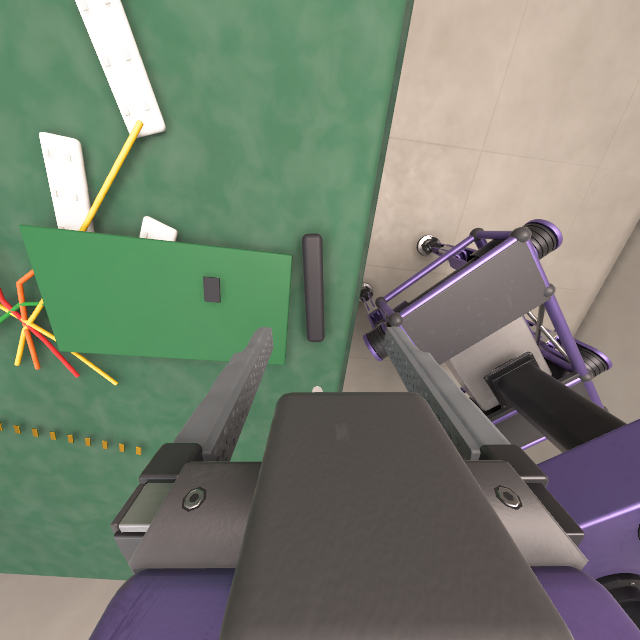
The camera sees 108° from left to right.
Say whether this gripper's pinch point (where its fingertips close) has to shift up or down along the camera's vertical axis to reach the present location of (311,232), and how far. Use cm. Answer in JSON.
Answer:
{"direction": "up", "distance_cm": 13.3}

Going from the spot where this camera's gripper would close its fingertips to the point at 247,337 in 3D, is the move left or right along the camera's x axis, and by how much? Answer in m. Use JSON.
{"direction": "left", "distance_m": 0.120}

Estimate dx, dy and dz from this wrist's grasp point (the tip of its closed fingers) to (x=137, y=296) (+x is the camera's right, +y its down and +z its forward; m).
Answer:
(-0.265, -0.046, 0.160)

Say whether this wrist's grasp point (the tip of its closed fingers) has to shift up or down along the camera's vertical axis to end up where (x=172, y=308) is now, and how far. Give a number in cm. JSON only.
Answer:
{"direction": "up", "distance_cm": 2.9}

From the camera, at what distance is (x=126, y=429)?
44.7 cm

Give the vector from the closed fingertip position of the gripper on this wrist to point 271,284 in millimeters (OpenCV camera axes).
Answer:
(-77, -64, 167)

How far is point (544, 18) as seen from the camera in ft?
2.629

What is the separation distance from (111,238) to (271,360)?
26.8 cm

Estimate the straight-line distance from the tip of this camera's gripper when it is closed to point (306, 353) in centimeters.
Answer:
22.5

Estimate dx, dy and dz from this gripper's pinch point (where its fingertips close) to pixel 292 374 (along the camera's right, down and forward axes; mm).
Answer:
(-54, 82, 234)

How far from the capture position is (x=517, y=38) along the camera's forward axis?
32.26 inches

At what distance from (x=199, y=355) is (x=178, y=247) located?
0.164 m

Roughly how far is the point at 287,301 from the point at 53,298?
0.322 metres

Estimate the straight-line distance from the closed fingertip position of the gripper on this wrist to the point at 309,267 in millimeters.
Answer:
172

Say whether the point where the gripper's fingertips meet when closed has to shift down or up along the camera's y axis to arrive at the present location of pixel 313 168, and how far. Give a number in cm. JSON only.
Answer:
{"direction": "up", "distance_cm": 20.4}

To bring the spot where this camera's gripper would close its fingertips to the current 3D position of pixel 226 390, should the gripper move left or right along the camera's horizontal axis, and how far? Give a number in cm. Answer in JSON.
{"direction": "left", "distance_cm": 4.6}

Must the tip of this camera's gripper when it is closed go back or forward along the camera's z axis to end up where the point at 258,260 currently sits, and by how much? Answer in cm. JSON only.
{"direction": "forward", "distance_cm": 15.4}

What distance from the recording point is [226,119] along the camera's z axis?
0.274m

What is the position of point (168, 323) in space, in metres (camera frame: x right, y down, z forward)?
(-0.226, 0.005, 0.346)

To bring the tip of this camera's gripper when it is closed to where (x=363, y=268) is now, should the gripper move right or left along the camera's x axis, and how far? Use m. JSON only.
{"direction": "right", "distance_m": 0.065}
